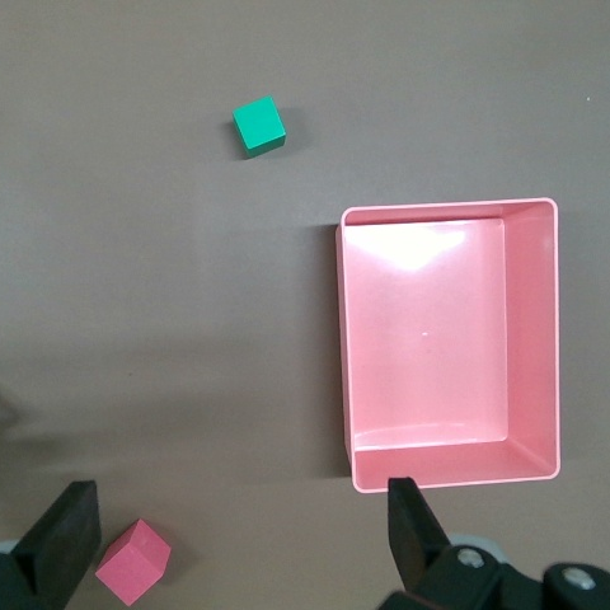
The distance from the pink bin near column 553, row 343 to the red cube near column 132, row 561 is 0.567m.
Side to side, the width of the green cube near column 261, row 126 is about 0.053m.
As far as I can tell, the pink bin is 0.572m from the camera.
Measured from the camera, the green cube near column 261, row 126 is 0.572m away.
